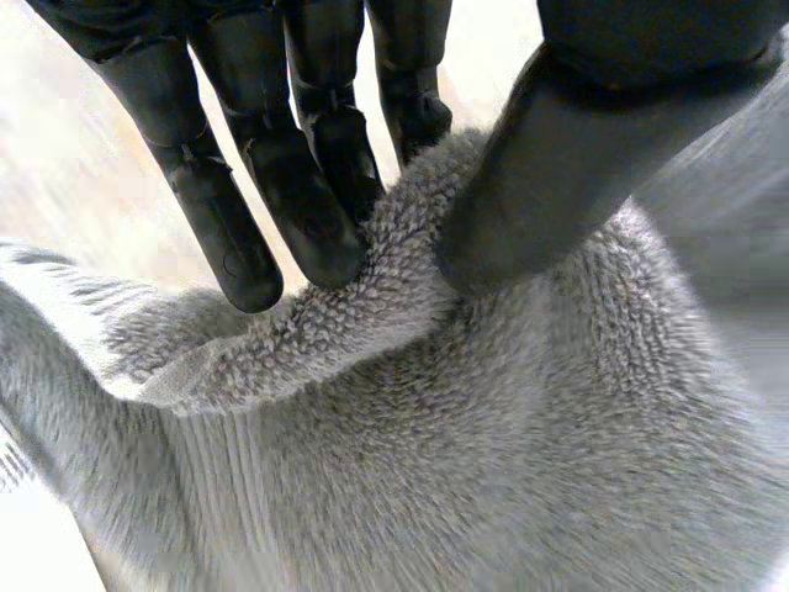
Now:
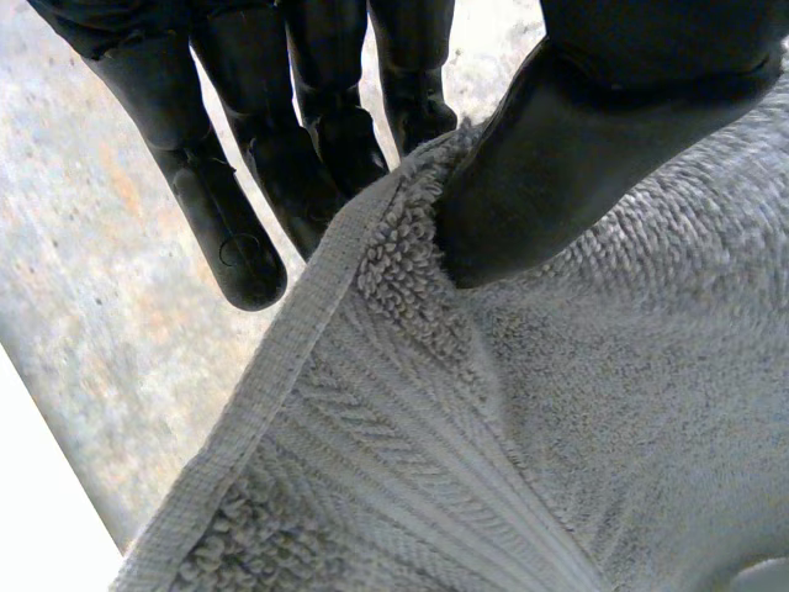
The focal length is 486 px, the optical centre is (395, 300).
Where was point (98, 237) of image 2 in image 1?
[101, 196]
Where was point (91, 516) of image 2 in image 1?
[62, 508]
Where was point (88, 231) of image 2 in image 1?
[91, 188]
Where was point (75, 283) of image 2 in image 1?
[73, 245]
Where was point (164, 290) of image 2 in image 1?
[167, 260]
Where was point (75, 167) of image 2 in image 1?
[84, 116]
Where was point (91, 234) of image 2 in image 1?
[94, 192]
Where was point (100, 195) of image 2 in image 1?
[107, 149]
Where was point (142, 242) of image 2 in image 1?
[148, 204]
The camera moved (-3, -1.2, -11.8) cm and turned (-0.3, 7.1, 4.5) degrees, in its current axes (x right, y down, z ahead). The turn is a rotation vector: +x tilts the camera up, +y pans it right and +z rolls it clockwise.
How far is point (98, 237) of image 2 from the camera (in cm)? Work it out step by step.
Same point in image 1: (101, 196)
Lens distortion: small
With the camera's turn undone = (101, 196) rotated by (0.3, -7.1, -4.5) degrees = (3, 212)
Parallax in x = 3 - 98 = -95 px
Pixels from centre = 3 - 395 = -392 px
Depth = (focal length * move right - pixels from centre * move ahead) / parallax = (486 * (-3) - (-392) * (-11.8)) / (-95) = (-1458 - 4625.6) / (-95) = -6083.6 / (-95) = 64.0 cm
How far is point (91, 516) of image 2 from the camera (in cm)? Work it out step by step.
Same point in image 1: (62, 508)
Lens distortion: small
With the camera's turn undone = (62, 508) rotated by (0.3, -7.1, -4.5) degrees = (-14, 556)
Parallax in x = -14 - 91 = -105 px
Pixels from centre = -14 - 395 = -409 px
Depth = (focal length * move right - pixels from centre * move ahead) / parallax = (486 * (-3) - (-409) * (-11.8)) / (-105) = (-1458 - 4826.2) / (-105) = -6284.2 / (-105) = 59.8 cm
